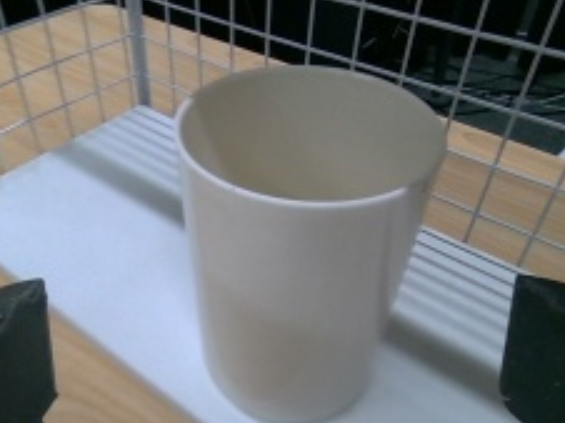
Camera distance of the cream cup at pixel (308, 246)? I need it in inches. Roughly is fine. 5 inches from the camera.
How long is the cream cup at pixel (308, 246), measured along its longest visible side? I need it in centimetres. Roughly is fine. I make the cream cup at pixel (308, 246) about 11 centimetres.
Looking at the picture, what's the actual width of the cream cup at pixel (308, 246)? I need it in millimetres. Roughly 62 millimetres.
